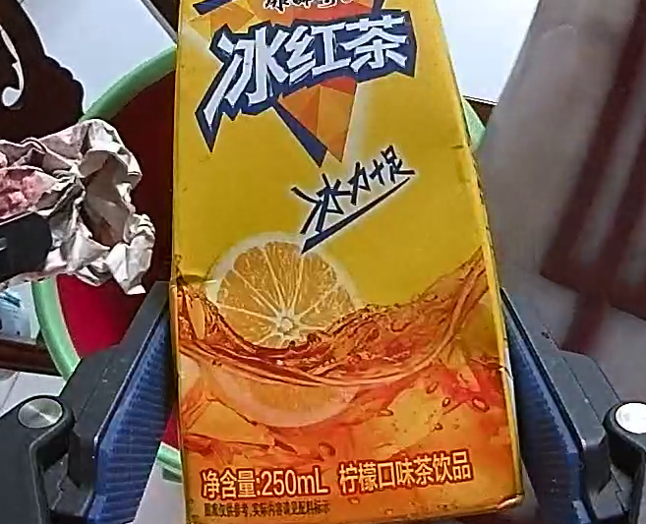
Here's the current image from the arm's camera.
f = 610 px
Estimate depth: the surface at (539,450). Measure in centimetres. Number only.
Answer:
8.9
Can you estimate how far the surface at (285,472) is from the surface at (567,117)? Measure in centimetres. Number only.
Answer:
15.1
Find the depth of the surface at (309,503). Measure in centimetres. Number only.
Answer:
9.4
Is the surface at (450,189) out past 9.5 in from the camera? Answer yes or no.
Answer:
No.
